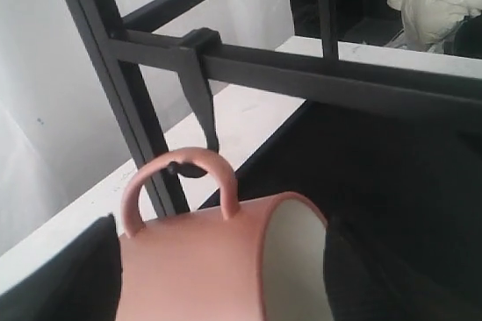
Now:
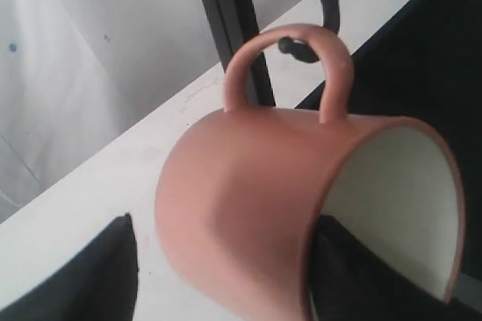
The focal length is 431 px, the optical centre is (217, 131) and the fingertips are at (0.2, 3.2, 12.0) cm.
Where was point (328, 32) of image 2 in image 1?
[211, 152]
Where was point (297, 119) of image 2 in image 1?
[202, 221]
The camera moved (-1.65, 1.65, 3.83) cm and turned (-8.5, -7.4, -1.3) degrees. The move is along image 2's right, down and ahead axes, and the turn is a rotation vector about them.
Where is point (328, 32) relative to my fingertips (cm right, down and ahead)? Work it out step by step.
Match in image 1: (211, 152)
Lens distortion: small
Corrected for the turn = (211, 152) rotated by (8.5, 7.4, 1.3) degrees = (267, 88)
Parallax in x = 267 − 328 = -61 px
Pixels from centre = 267 − 217 = 50 px
Depth = (focal length × move right − pixels from centre × move ahead) / parallax = (431 × (-1.65) − 50 × 3.83) / (-61) = (-711.15 − 191.5) / (-61) = -902.65 / (-61) = 14.8 cm
Right of the camera = (x − centre x) × depth / focal length = (328 − 217) × 14.8 / 431 = 3.8 cm
Down from the camera = (y − centre y) × depth / focal length = (32 − 131) × 14.8 / 431 = -3.4 cm
From the fingertips = (right, down, depth) − fingertips = (3.8, -3.4, 14.8) − (0.2, 3.2, 12.0) = (3.6, -6.6, 2.8) cm
Between the fingers? no
